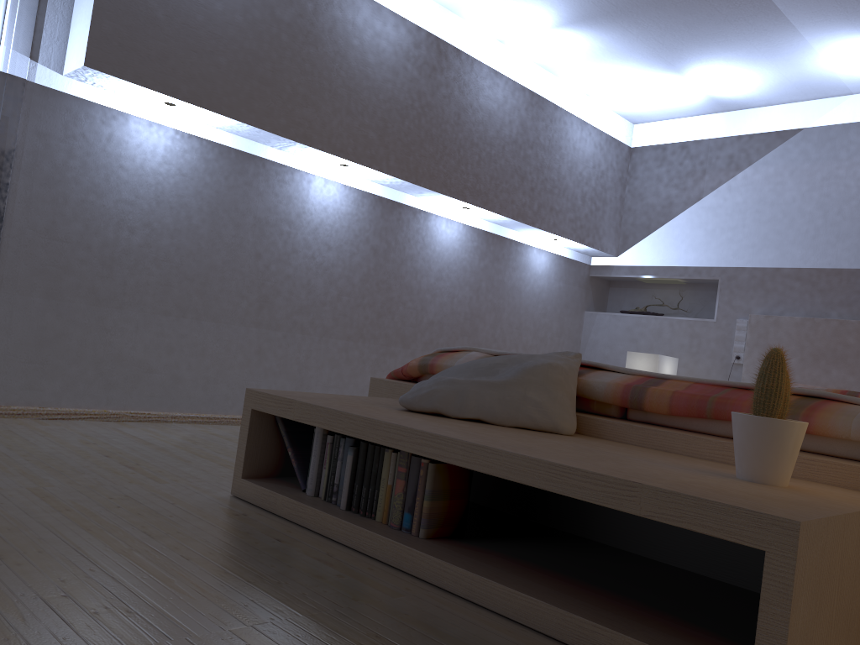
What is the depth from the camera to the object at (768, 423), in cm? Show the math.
Opposite edges: (783, 348), (740, 478)
Actual span across the line of sight ≈ 27.8 cm
Apparent span = √((783 − 740)² + (478 − 348)²) = 137 px
Focal length ≈ 740 px
Depth = focal length × actual span / apparent span = 740 × 27.8 / 137 = 150.2 cm
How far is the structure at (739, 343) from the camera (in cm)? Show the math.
Opposite edges: (742, 319), (737, 362)
Actual span across the line of sight ≈ 28.4 cm
Apparent span = √((742 − 737)² + (362 − 319)²) = 43 px
Depth = focal length × actual span / apparent span = 740 × 28.4 / 43 = 488.7 cm
